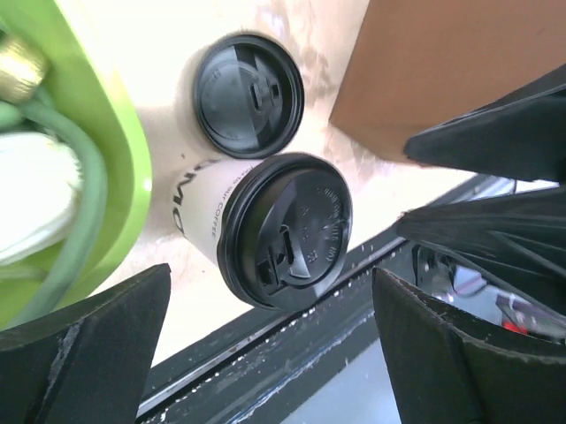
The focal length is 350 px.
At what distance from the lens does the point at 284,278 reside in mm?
178

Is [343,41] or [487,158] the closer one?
[487,158]

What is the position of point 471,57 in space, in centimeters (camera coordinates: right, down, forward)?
(13.3, -11.5, 24.8)

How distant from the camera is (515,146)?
0.156 m

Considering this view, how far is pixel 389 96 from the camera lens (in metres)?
0.294

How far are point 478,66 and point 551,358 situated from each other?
0.250 meters

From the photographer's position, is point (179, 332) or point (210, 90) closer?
point (210, 90)

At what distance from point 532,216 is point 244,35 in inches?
8.66

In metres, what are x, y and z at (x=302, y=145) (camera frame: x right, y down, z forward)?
(0.012, -0.065, 0.323)

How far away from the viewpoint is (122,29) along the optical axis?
0.687 ft

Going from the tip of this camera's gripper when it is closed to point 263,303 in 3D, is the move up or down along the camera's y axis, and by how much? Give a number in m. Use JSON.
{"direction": "down", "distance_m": 0.021}

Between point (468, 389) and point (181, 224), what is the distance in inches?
7.51

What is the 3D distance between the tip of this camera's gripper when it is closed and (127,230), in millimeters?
69

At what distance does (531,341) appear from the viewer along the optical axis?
7.2 cm

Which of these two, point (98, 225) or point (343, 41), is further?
point (343, 41)

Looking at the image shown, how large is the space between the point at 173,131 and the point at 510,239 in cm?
21.2

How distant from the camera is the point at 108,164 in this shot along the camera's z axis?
0.164 m

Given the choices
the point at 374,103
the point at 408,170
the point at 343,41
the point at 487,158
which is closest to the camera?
the point at 487,158

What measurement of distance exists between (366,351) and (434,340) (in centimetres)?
41.5

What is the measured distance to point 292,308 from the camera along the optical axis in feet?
0.603

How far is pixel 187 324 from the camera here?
28.4 centimetres

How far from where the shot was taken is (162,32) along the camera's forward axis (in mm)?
224

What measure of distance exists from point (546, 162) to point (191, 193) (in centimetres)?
18.8

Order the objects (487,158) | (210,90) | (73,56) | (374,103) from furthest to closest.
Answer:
(374,103) → (210,90) → (487,158) → (73,56)

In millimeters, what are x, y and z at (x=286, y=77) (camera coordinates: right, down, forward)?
(-1, -110, 276)

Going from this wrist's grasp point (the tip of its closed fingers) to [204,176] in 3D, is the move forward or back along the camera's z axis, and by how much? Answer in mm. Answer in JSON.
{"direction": "forward", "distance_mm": 64}

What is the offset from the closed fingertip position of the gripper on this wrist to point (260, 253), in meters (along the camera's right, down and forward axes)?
(-0.005, -0.007, 0.012)
